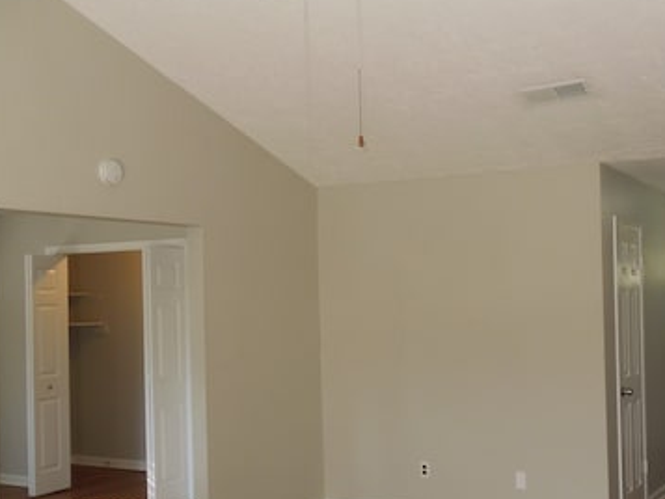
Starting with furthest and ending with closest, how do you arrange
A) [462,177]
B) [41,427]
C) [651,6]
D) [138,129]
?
[41,427]
[462,177]
[138,129]
[651,6]

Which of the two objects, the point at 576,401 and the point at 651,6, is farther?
the point at 576,401

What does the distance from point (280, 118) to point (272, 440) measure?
2.16 metres

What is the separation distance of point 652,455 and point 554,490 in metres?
1.25

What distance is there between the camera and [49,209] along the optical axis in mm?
4535

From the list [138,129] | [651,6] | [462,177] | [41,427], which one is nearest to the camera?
[651,6]

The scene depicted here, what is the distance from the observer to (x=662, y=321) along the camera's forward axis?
6.88 m

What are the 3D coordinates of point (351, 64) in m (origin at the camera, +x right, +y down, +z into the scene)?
(0.10, -0.99, 4.79)

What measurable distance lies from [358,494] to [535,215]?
2.39 m

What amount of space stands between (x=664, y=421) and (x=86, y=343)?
5.44 m

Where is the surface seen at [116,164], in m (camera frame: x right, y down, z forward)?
(-1.16, -0.46, 4.89)

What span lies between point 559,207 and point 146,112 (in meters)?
2.63

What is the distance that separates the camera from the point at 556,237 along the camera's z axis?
18.7 ft

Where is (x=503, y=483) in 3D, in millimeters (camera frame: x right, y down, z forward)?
(1146, 1564, 5834)

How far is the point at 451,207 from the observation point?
610cm

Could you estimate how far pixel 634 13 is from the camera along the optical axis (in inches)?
153

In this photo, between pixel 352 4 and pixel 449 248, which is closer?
pixel 352 4

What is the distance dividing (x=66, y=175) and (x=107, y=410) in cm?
453

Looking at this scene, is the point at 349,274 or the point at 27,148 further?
the point at 349,274

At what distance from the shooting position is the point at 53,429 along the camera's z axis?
7535 mm

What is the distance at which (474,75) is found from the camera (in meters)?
4.69

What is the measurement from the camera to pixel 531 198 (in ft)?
19.0

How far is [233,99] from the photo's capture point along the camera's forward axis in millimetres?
5407
